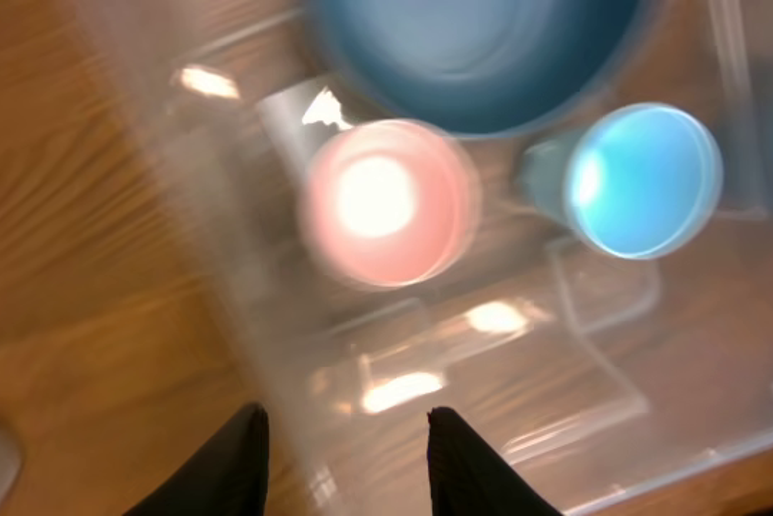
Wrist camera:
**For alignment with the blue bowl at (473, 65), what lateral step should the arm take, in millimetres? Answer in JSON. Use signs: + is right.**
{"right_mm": 71}

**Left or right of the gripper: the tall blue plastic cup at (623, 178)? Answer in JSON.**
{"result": "right"}

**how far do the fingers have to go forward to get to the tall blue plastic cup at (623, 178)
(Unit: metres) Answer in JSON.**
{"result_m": 0.211}

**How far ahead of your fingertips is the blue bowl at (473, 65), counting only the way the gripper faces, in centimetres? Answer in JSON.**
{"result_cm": 22.9}

